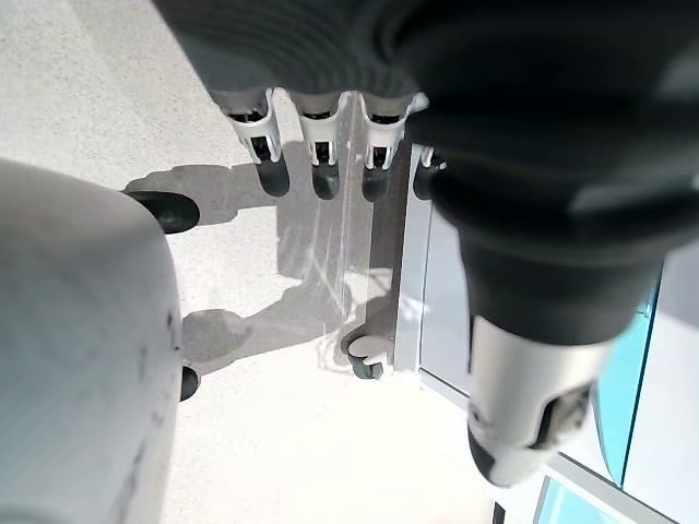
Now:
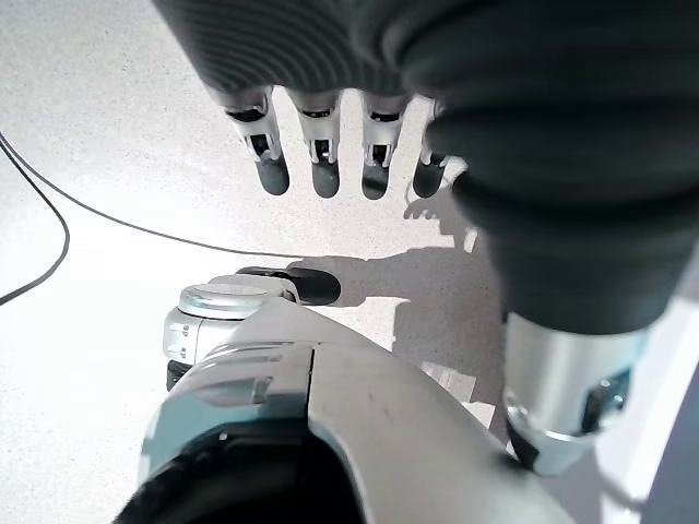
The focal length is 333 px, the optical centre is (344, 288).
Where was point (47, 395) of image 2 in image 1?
out of view
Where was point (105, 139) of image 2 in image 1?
out of view
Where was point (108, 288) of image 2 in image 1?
out of view
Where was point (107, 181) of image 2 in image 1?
out of view
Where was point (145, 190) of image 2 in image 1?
out of view
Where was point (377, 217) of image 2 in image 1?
[208, 113]
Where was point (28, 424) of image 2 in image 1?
out of view
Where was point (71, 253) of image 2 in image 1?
out of view
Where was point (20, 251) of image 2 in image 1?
out of view
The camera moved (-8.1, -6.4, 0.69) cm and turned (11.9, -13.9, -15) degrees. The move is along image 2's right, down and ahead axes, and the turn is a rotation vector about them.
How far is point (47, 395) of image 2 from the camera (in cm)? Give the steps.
Match in image 1: out of view, so can't triangulate
Depth by eye ≈ 58.8 cm
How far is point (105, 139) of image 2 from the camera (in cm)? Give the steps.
Match in image 1: out of view, so can't triangulate
Depth by eye ≈ 58.9 cm
